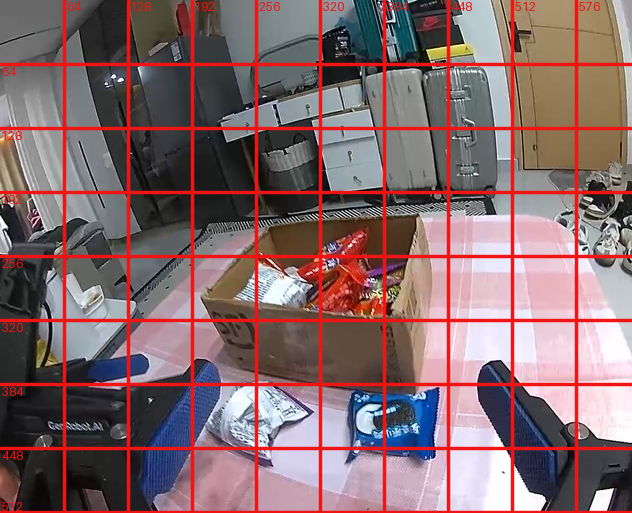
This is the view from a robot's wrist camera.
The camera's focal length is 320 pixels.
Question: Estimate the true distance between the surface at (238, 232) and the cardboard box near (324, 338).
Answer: 2.303m

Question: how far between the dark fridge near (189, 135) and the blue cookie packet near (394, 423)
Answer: 2.745m

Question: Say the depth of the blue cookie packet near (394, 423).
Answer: 0.242m

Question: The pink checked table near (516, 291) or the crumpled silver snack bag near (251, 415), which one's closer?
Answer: the crumpled silver snack bag

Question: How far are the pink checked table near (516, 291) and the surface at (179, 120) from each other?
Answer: 2.764m

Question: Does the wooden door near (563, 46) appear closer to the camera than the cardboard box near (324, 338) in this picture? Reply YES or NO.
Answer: NO

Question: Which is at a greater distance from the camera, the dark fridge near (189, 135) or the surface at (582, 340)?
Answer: the dark fridge near (189, 135)

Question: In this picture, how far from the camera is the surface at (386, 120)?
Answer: 1.892m

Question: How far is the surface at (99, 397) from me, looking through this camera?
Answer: 0.127m

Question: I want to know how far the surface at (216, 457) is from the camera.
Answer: 0.285m

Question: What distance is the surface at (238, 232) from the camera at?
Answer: 2.484m

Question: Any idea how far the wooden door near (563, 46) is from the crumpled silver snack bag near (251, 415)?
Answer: 3.021m

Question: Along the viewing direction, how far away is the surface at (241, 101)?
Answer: 2.629m

